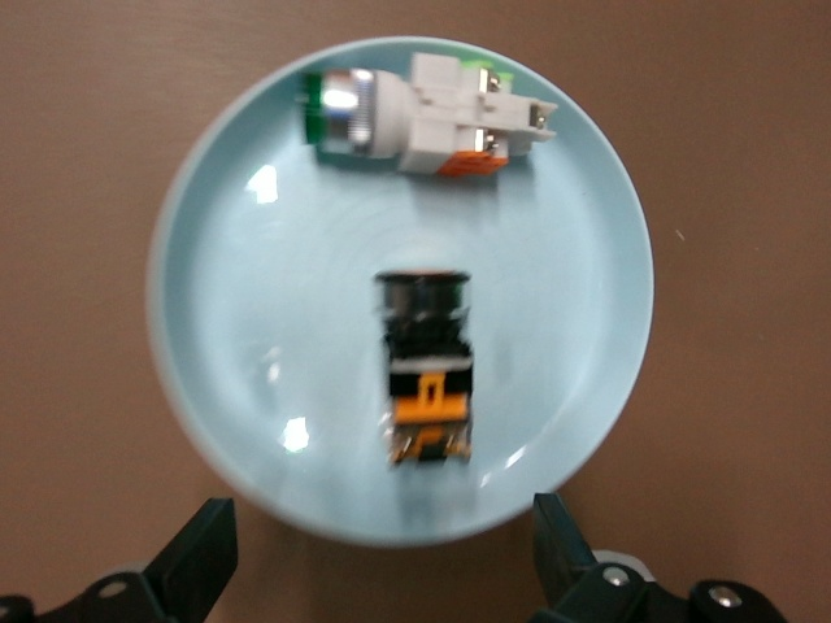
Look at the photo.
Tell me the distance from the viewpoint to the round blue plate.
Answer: Maybe 18.5 centimetres.
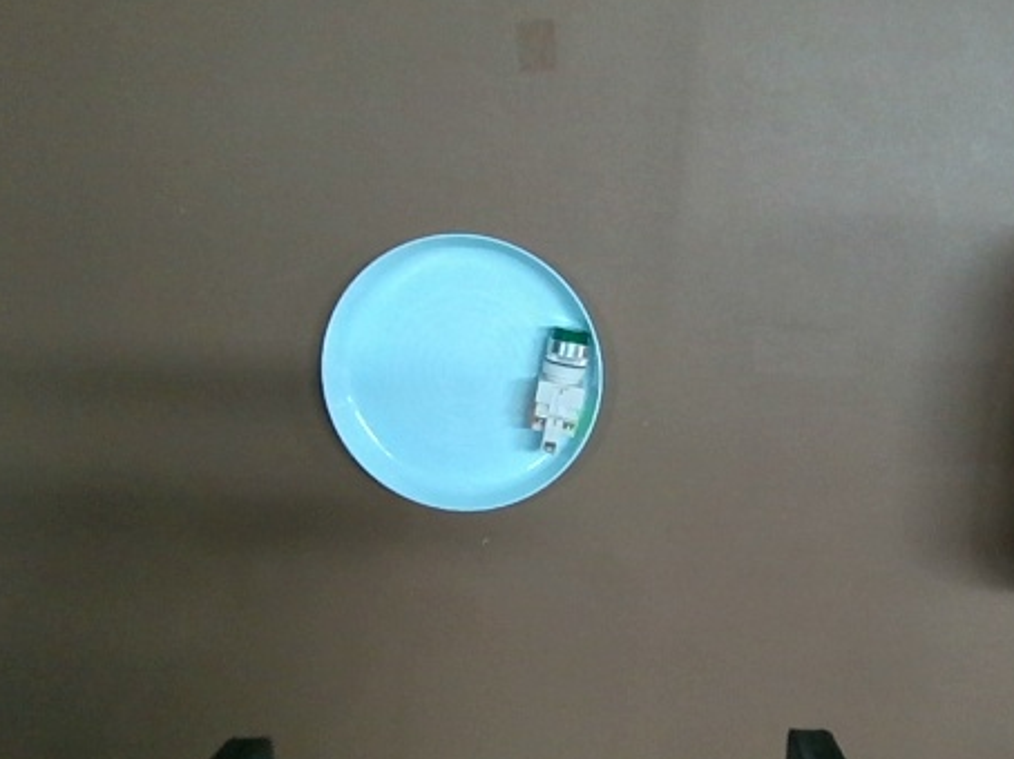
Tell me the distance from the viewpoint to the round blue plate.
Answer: Maybe 57.8 centimetres.
